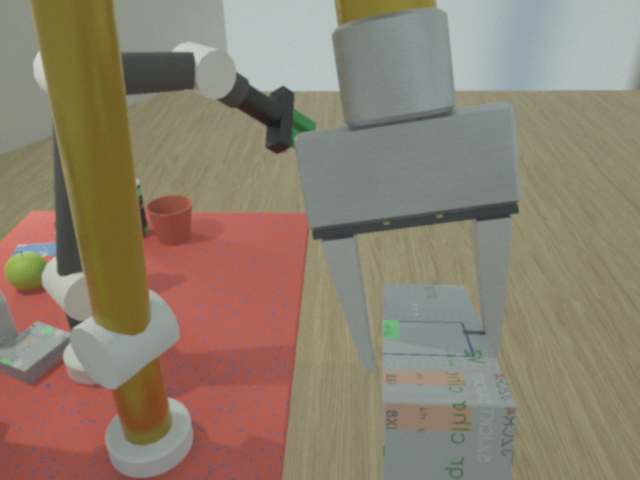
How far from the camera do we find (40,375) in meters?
0.837

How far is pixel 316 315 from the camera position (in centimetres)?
241.9

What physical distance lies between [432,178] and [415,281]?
2.316 metres

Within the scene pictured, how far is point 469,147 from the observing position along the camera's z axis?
0.345 m

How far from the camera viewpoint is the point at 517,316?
239.5 cm

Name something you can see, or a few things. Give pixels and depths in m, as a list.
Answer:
- cup [171, 224]: 1.116 m

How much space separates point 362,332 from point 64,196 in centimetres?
48.9

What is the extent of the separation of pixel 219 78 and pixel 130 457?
52.5 cm

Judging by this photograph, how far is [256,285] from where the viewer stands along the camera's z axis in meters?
1.030

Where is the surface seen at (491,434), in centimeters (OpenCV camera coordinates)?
(9.0, 10.2, 29.7)

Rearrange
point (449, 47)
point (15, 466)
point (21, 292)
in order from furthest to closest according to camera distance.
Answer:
point (21, 292), point (15, 466), point (449, 47)

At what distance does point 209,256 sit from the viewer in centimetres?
111.7

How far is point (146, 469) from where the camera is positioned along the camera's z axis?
675 mm

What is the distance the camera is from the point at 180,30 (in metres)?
5.343

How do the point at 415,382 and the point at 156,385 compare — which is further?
the point at 156,385

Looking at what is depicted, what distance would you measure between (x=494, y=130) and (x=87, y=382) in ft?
2.305

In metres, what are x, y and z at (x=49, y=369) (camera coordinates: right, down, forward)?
(-0.408, 0.195, 0.850)

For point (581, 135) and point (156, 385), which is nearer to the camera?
point (156, 385)
